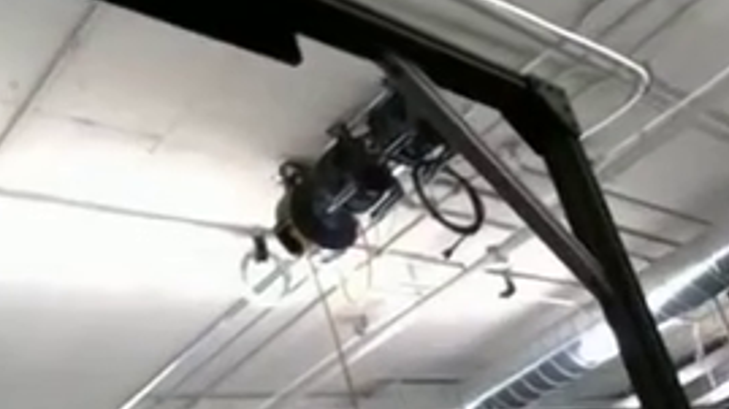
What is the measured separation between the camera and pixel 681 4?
2.943 m

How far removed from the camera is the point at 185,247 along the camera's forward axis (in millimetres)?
3422

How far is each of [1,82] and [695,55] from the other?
227.7 cm

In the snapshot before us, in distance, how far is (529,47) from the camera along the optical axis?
9.493 ft

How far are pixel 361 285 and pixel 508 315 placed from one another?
104.2cm

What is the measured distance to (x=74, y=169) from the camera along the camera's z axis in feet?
9.676

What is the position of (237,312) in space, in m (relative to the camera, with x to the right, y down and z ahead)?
(-0.523, 0.471, 3.864)

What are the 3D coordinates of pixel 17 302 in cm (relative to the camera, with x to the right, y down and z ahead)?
(-122.1, 36.8, 341.8)

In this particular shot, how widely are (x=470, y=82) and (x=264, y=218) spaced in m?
2.598

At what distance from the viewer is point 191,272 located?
3.541 metres

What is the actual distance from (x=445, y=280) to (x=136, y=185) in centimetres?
155.0

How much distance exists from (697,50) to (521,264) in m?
1.405

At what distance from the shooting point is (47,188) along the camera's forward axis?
2.985 m

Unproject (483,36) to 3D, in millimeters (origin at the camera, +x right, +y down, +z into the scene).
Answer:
(385, -523, 2802)

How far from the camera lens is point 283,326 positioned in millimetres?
4064

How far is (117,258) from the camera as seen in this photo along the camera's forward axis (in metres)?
3.368

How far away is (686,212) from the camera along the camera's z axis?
427.7 centimetres

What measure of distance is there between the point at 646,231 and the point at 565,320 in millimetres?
782
